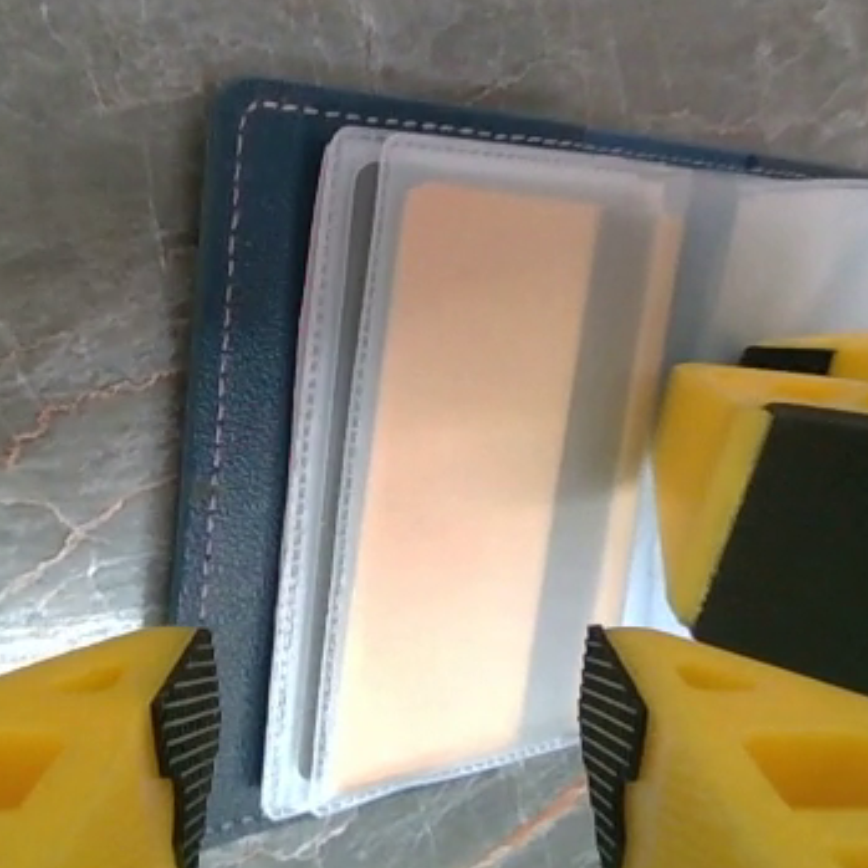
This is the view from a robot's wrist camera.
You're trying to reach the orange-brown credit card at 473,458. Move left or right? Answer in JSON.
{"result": "right"}

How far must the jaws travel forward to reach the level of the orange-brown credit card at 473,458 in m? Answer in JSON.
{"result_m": 0.048}

